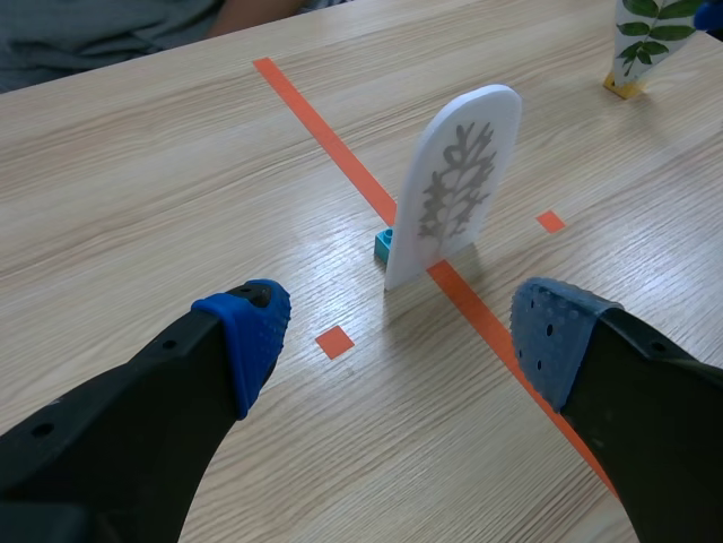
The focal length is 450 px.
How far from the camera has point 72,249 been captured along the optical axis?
33.9 centimetres

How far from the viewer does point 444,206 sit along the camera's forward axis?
0.282 metres

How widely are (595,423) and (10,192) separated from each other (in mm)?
448

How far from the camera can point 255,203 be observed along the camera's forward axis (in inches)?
14.52

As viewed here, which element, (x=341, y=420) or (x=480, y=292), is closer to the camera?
(x=341, y=420)

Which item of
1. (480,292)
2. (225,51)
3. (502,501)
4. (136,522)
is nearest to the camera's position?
(136,522)

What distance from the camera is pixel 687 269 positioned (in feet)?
1.152

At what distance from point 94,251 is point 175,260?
0.064 meters

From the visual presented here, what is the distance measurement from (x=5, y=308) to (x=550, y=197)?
17.03 inches

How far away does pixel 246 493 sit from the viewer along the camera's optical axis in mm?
260

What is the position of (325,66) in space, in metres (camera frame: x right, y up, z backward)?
(-0.041, 0.224, -0.462)

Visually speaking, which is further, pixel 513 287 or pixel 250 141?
pixel 250 141

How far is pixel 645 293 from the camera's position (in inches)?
13.34

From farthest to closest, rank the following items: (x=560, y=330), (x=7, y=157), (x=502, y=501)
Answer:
(x=7, y=157)
(x=502, y=501)
(x=560, y=330)

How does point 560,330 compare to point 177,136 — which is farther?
point 177,136

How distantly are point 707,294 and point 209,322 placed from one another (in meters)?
0.385

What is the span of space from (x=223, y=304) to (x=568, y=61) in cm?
51.8

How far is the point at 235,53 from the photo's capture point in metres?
0.468

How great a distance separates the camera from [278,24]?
49.8cm

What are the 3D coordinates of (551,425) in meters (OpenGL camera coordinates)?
(0.121, -0.095, -0.286)

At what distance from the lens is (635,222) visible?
0.374 metres

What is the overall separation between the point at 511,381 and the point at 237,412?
232 mm

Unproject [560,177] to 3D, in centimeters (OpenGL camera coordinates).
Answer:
(17.5, 9.2, -39.6)
